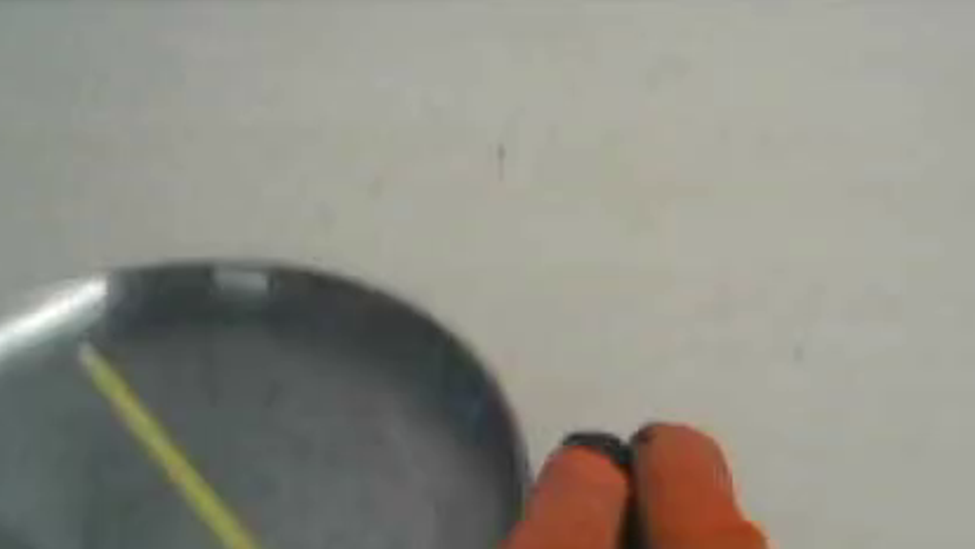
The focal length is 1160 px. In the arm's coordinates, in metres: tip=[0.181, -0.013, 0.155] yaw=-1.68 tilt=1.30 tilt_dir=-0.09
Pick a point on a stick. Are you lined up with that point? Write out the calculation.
Stick: at (203, 507)
Spot straight below the gripper: below the image
Gap right in the image ≈ -0.137 m
Gap up in the image ≈ 0.154 m
Image right, in the arm's axes = (cos(yaw), sin(yaw)) = (cos(-1.68), sin(-1.68)) = (-0.109, -0.994)
Image up, in the arm's axes = (-sin(yaw), cos(yaw)) = (0.994, -0.109)
Move = gap right * image right + gap up * image up = -0.137 * (-0.109, -0.994) + 0.154 * (0.994, -0.109) = (0.168, 0.119) m
New position = tip + move = (0.181, -0.013) + (0.168, 0.119) = (0.349, 0.106) m
Distance to move = sqrt(0.168^2 + 0.119^2) = 0.206 m
Lined up (within 0.02 m)? 0.206 >= 0.02, so no
